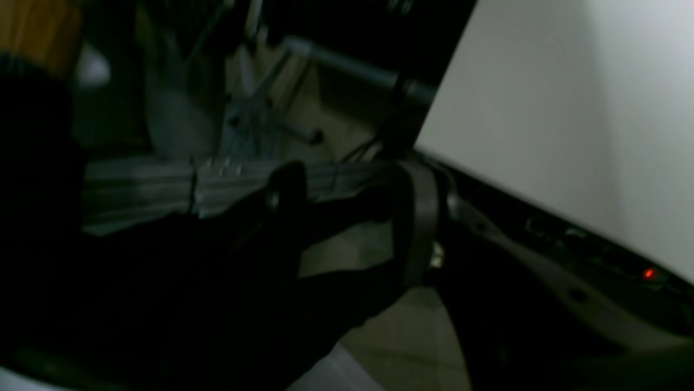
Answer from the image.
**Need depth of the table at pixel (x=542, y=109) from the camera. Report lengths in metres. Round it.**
0.22 meters.

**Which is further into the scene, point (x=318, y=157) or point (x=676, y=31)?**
Point (x=318, y=157).

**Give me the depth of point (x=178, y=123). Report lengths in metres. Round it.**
0.98 meters.

